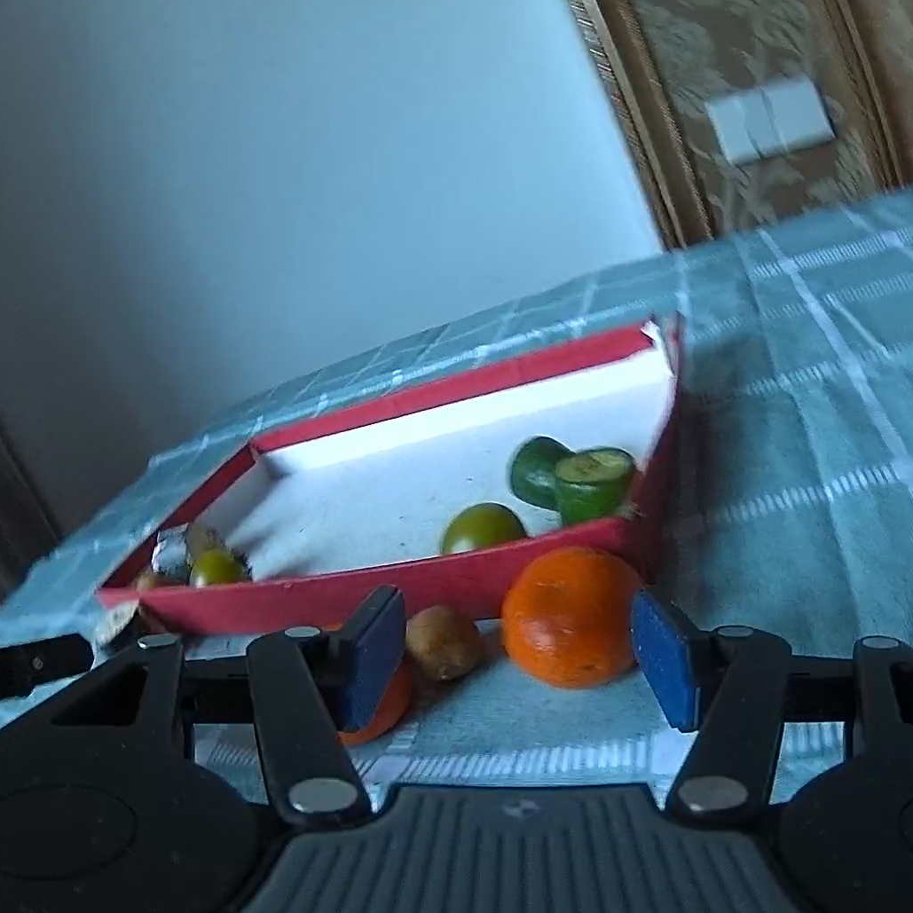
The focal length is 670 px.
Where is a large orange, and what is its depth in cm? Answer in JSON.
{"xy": [571, 615], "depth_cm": 18.3}
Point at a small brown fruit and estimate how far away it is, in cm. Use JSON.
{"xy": [444, 639], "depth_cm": 21.5}
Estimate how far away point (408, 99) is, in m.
0.867
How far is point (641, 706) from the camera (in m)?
0.178
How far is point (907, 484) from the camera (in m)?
0.213
